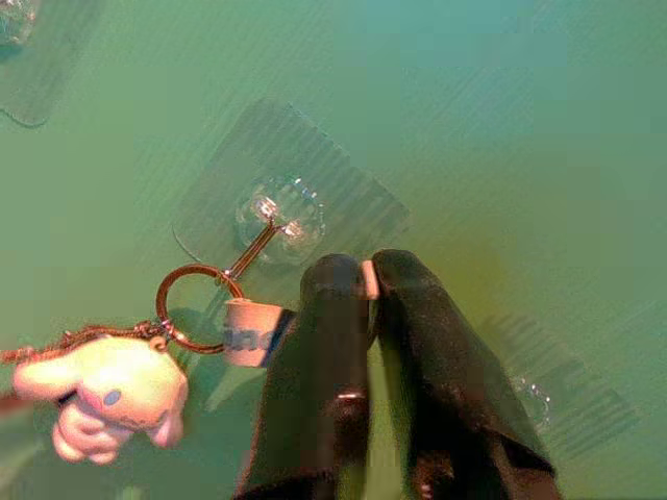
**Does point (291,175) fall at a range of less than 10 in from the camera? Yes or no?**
Yes

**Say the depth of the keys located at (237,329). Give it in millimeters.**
Looks like 99 mm.

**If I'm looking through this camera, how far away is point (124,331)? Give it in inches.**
About 4.9 in from the camera.

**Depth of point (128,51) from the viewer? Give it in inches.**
Somewhere near 4.5 in.

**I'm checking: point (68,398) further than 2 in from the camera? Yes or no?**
Yes

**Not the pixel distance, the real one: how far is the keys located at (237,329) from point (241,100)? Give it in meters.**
That's roughly 0.061 m.

